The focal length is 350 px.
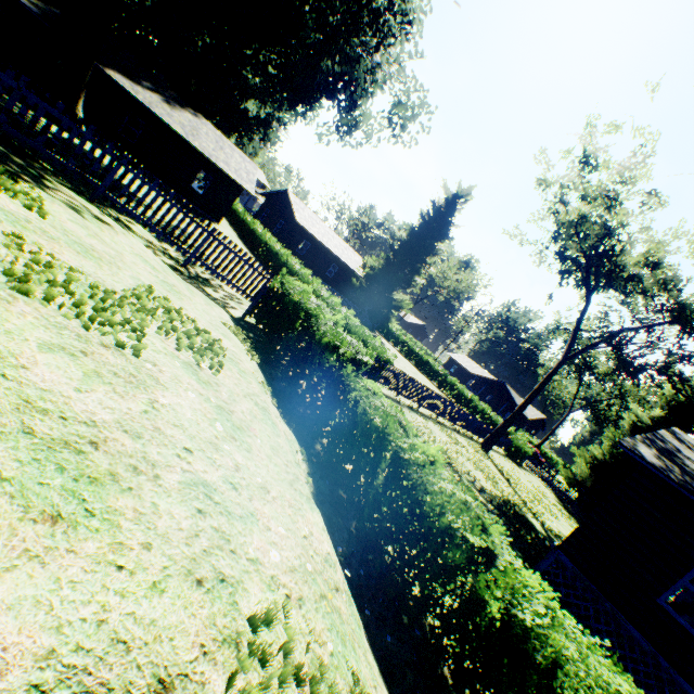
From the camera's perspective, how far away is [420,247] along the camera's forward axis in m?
41.6

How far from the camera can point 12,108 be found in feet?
22.6

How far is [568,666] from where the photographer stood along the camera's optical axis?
355 cm

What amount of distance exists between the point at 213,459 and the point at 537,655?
3988 mm

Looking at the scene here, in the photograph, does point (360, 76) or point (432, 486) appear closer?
point (432, 486)

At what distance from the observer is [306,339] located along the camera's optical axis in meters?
8.89

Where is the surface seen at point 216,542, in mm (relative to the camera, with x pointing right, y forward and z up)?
(-764, 2029, -1145)

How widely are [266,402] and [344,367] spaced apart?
3.02m

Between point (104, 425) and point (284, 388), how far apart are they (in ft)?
22.7

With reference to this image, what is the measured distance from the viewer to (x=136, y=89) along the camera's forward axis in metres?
22.1

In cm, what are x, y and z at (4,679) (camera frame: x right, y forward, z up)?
(-100, 102, -97)

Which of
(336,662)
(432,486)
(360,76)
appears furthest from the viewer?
(360,76)

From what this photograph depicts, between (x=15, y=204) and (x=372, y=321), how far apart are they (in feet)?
132

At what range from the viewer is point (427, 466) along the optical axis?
5.50 meters

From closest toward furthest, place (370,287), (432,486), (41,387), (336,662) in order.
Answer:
(41,387), (336,662), (432,486), (370,287)

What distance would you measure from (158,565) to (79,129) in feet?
31.1

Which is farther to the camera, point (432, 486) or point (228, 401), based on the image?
point (432, 486)

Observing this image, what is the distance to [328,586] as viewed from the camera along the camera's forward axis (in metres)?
3.39

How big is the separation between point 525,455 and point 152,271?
119 feet

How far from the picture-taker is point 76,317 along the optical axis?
9.60ft

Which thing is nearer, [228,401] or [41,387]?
[41,387]

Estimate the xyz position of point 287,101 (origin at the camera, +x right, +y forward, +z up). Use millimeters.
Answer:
(-3968, 23297, 16490)

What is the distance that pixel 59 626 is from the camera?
1219 millimetres
